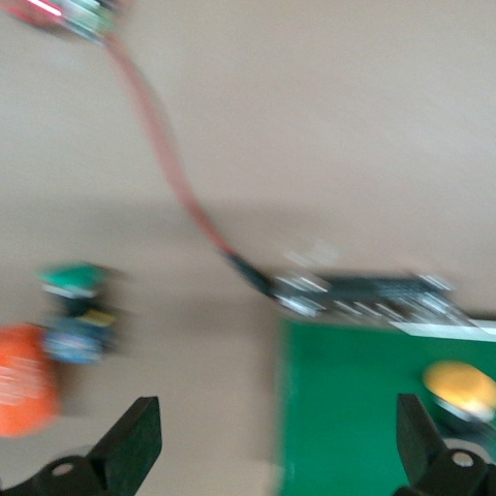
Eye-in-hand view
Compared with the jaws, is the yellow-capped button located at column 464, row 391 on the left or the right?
right
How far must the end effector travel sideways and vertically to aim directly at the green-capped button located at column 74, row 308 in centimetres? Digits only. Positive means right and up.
(-17.8, 0.3)
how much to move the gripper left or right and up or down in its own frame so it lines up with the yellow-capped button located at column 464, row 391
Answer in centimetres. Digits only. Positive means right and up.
(11.8, -4.1)
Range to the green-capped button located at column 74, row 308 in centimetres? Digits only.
32.3
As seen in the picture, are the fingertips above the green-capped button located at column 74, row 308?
no
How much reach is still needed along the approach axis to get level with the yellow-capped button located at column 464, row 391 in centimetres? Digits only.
10.3
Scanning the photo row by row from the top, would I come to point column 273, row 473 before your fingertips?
no
